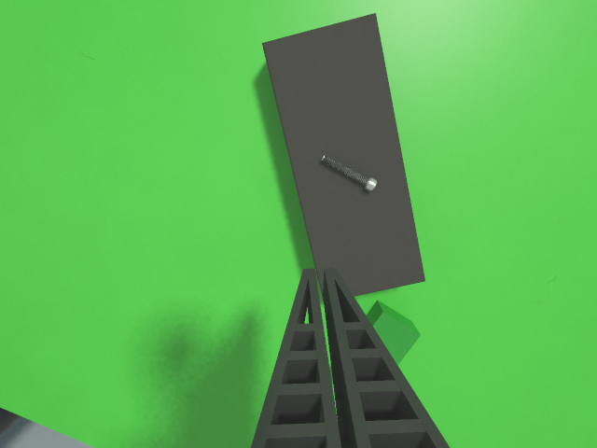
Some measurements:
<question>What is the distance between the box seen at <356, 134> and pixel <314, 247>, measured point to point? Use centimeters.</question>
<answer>around 6.0 centimeters</answer>
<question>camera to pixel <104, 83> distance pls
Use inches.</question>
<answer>around 8.1 inches</answer>
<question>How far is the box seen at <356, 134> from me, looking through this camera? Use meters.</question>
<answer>around 0.179 meters</answer>
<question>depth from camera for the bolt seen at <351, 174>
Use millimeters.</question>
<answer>around 178 millimeters</answer>
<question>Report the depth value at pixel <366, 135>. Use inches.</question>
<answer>around 7.1 inches</answer>
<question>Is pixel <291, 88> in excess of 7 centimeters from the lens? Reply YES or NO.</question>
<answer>YES</answer>
